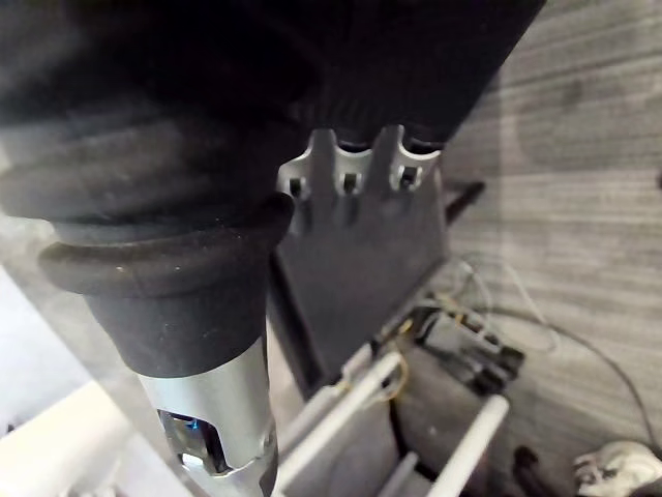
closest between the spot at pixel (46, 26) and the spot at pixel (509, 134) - the spot at pixel (46, 26)
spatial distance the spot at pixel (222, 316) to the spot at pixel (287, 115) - 0.042 m
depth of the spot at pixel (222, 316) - 0.065 m
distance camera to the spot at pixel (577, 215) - 0.597 m
